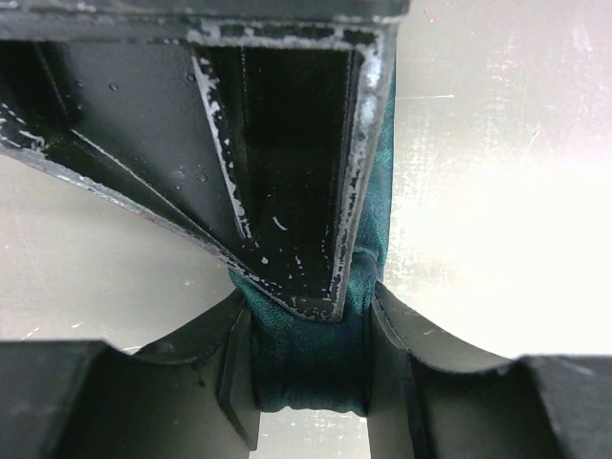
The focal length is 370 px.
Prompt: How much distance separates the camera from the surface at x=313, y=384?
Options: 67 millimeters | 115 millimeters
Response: 115 millimeters

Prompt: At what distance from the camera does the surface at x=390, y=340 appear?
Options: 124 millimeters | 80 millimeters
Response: 80 millimeters

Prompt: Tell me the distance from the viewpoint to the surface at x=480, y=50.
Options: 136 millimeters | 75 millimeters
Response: 136 millimeters

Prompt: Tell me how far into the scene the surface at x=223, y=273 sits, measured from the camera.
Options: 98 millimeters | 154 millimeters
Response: 154 millimeters

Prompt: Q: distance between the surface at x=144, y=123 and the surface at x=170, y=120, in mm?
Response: 5 millimeters

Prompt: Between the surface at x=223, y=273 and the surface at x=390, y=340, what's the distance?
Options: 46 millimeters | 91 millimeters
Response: 91 millimeters

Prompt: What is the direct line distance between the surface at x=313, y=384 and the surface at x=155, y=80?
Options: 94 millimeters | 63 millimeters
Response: 94 millimeters

